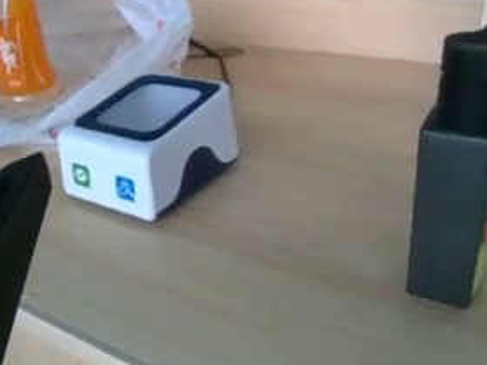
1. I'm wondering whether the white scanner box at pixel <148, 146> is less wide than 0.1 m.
No.
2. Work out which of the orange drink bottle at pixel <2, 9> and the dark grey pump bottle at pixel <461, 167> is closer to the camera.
The dark grey pump bottle.
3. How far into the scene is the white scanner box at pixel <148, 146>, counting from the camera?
~395 mm.
